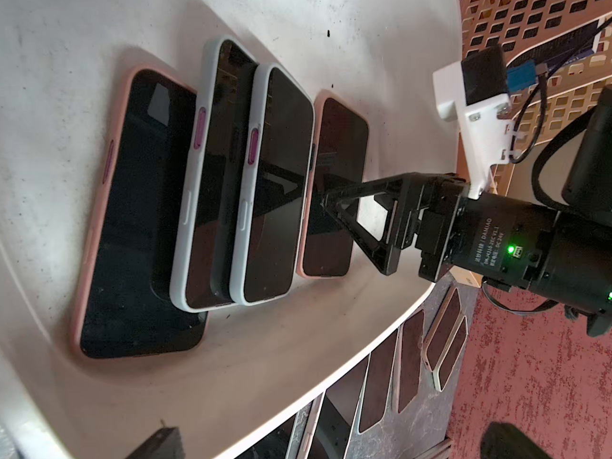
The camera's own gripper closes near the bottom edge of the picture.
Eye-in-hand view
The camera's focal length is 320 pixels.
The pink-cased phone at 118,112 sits 18 cm from the gripper's fingertips.
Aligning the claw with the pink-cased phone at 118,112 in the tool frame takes 11 cm left and 8 cm up.
